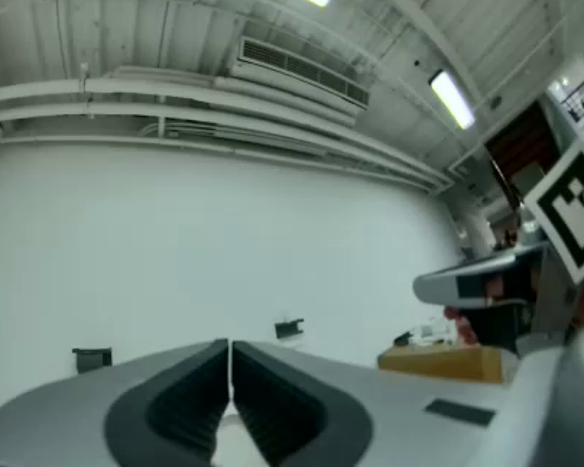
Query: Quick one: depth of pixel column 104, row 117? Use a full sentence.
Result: Along the camera's viewing axis, pixel column 104, row 117 is 1.29 m out.
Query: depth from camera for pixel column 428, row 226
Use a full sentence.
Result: Along the camera's viewing axis, pixel column 428, row 226 is 3.61 m out.
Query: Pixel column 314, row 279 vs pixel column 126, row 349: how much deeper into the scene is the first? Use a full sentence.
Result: Subtracting the depth of pixel column 126, row 349 from that of pixel column 314, row 279 gives 0.89 m.
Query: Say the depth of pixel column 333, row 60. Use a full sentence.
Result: From the lens, pixel column 333, row 60 is about 1.76 m away.
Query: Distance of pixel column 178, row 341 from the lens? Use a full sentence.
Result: From the lens, pixel column 178, row 341 is about 0.96 m away.
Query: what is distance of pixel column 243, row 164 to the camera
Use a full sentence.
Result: The depth of pixel column 243, row 164 is 1.89 m.
